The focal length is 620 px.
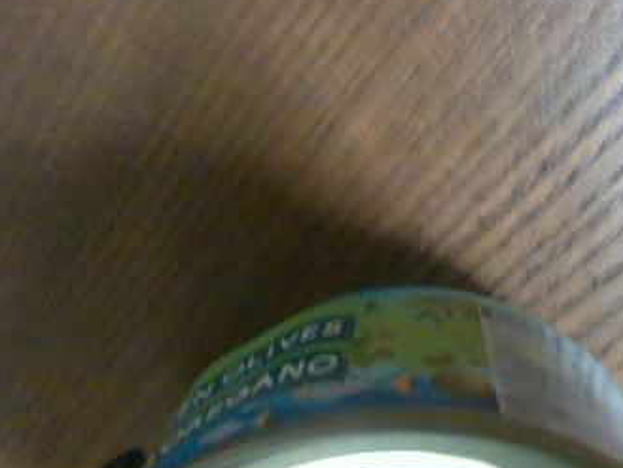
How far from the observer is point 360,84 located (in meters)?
0.08

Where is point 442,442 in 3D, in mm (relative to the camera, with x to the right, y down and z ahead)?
(13, 21, 59)

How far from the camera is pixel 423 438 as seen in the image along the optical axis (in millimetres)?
59

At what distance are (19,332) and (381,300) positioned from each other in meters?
0.06

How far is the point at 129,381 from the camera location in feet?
0.36

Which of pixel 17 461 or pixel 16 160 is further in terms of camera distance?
pixel 17 461

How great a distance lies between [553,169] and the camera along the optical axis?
0.08 m

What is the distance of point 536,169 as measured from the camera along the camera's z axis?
0.277ft

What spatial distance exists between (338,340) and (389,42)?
0.04m

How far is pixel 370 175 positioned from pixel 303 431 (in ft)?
0.13

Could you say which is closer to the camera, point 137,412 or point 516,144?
point 516,144

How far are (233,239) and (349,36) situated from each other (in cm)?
3.4

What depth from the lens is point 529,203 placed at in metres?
0.09

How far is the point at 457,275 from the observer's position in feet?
0.31

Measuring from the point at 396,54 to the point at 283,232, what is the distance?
31mm

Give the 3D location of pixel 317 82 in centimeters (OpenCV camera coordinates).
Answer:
(0.1, -2.0, 8.3)

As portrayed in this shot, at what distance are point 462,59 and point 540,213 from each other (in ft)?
0.08

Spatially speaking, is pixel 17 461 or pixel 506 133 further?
pixel 17 461

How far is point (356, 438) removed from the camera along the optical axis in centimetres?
6.0

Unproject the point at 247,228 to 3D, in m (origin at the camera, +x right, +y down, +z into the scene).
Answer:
(-0.009, -0.001, 0.094)

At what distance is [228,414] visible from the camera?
70 mm
